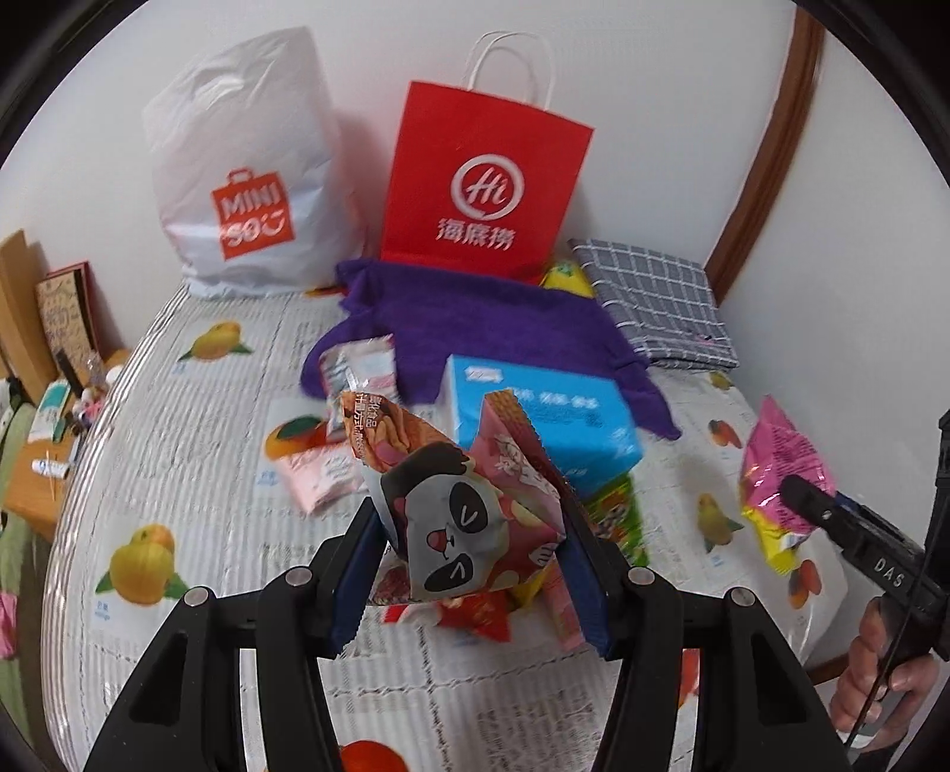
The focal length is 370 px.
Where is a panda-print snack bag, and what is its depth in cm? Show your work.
Position in the image: (473, 521)
Edge pixels: (373, 498), (537, 473)
Size in the image = √((537 − 373)² + (498 − 473)²) = 166 px
Real size ≈ 4.6 cm
Distance from the camera = focal length × real size ÷ size in the image = 370 × 4.6 ÷ 166 = 10.3 cm
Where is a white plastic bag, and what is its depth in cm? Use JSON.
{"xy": [259, 212], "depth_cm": 30.5}
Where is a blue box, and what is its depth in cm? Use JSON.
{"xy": [582, 419], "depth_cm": 26.7}
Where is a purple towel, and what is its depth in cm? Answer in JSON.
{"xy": [437, 315], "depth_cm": 42.4}
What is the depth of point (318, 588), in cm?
6.8
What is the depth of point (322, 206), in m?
0.324
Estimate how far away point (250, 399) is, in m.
0.277
